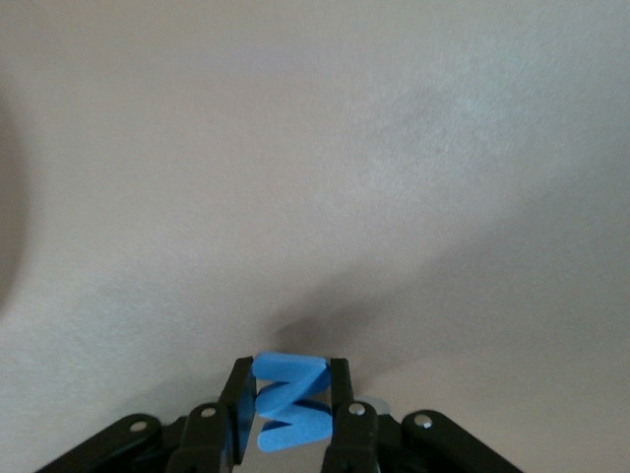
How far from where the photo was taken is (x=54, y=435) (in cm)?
17.7

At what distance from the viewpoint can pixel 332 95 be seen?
172 mm

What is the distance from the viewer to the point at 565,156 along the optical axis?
170mm

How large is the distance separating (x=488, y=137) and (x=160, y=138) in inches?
5.86

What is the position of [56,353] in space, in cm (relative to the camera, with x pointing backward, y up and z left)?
(-17.6, -5.4, 12.2)

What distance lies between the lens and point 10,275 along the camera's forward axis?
0.579 feet

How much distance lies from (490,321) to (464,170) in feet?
0.227

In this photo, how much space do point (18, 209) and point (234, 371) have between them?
0.422 feet

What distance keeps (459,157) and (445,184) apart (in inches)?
0.55

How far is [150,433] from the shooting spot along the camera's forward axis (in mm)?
105

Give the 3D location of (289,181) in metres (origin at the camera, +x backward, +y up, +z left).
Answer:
(-0.173, 0.025, 0.012)

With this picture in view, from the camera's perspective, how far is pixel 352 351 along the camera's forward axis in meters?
0.173

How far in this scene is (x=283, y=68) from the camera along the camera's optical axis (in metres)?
0.172

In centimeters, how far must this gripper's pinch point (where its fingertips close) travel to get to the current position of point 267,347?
1.9

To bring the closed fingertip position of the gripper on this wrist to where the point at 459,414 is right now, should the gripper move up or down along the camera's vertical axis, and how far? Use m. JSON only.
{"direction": "down", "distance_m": 0.021}

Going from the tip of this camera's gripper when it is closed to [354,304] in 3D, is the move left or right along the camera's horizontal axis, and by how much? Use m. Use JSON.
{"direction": "right", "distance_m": 0.028}

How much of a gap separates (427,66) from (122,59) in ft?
0.458

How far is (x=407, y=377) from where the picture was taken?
17.3 centimetres

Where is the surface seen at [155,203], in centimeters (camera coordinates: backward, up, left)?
(-17.4, 1.6, 7.4)

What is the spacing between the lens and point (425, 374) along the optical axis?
0.173 m

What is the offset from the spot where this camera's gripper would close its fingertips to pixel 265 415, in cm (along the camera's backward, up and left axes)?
(0.9, -1.2, 1.0)

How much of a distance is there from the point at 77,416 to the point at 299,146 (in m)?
0.163
